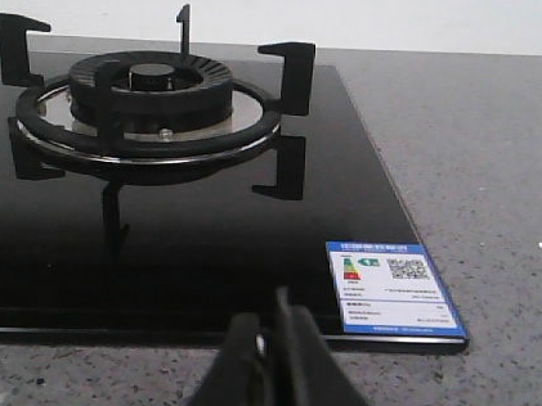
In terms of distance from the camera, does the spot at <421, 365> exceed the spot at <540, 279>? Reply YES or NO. NO
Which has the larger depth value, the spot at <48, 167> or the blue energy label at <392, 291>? The spot at <48, 167>
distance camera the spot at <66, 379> 8.5 in
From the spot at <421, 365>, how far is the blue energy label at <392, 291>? 1.5 in
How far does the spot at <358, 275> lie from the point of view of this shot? 10.8 in
